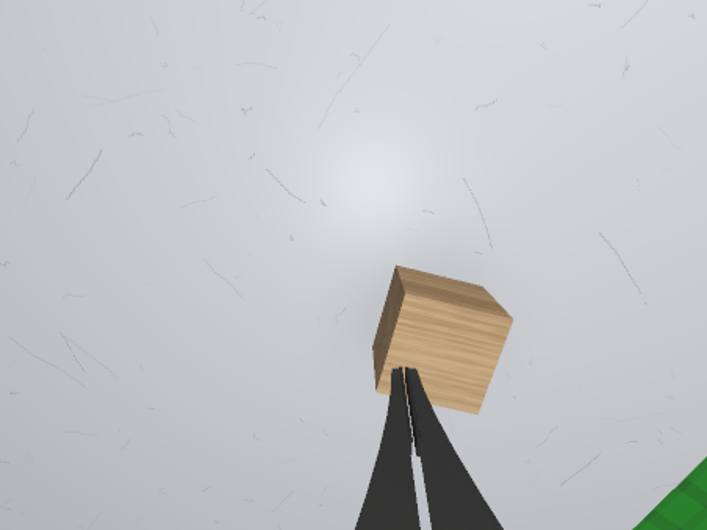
Report the depth difference of point (365,357) with respect to the block @ (440,338). Roughly is fine. 5 centimeters
How far apart, point to point, are point (613,491) and the block @ (440,338)? Roughly is fine. 17 centimeters
For this image, determine the depth of point (613,491). Roughly is fine. 25 centimeters
Does point (373,199) sit beyond the 30 centimeters mark from the camera? no
How far into the scene is point (221,340), counting from the camera? Roughly is fine. 22 centimeters
Guess how far point (402,191) is from the lens. Roughly is fine. 21 centimeters
